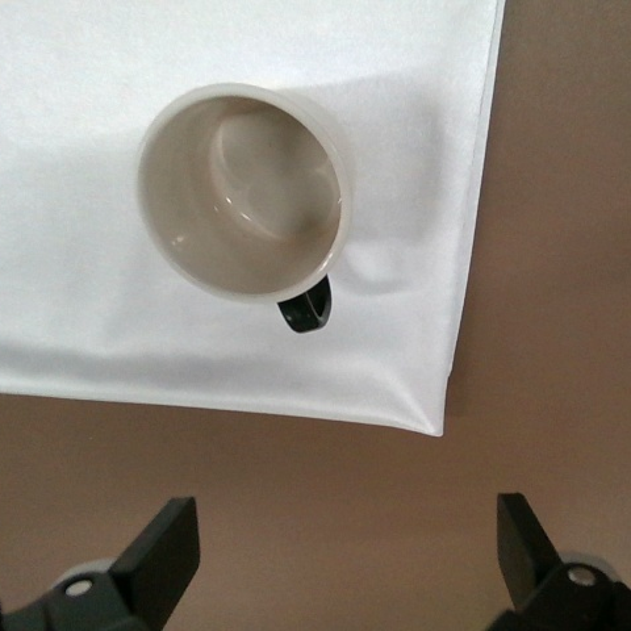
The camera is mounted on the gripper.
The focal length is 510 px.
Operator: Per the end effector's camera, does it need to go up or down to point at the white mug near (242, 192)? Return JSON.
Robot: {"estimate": "up"}
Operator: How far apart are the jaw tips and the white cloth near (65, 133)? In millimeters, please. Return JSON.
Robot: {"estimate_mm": 276}
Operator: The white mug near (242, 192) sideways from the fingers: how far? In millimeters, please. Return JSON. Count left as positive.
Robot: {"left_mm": 72}
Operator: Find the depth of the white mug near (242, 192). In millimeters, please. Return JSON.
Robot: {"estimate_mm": 306}
